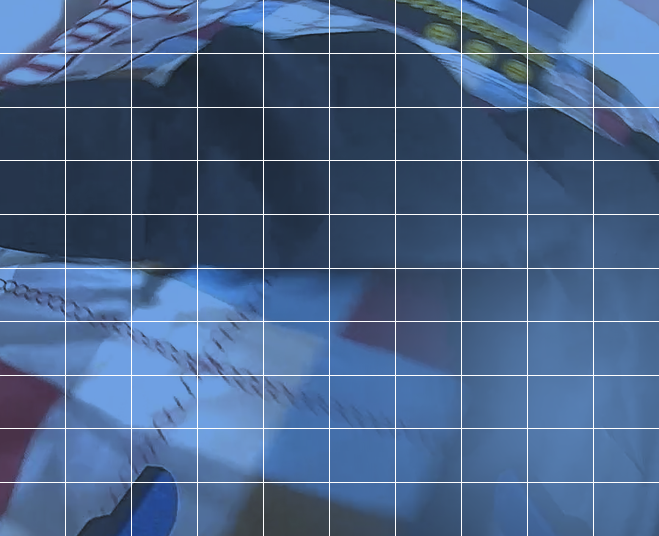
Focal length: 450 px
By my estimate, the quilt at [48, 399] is 16.3 cm from the camera.
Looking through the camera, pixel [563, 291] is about 24.2 cm away.
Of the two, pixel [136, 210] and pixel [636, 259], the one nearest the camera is pixel [136, 210].
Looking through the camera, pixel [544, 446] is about 16.7 cm away.
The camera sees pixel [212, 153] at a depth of 24.2 cm.
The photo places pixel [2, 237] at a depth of 19.7 cm.
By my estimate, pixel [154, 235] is 21.6 cm from the camera.
